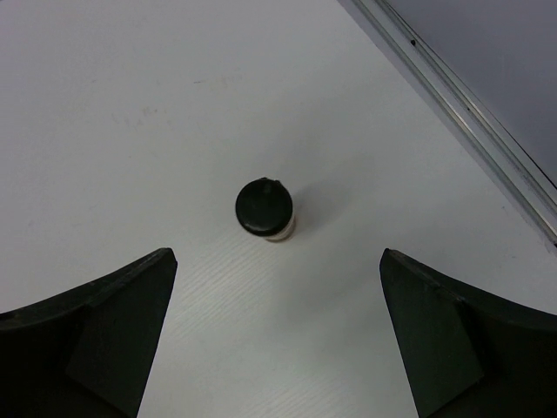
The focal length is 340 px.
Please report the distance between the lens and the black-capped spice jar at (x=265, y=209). 9.4 inches
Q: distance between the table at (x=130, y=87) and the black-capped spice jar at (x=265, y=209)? 9.8 inches
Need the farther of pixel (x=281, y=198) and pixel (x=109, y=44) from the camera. pixel (x=109, y=44)
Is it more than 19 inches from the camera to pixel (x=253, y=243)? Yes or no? no
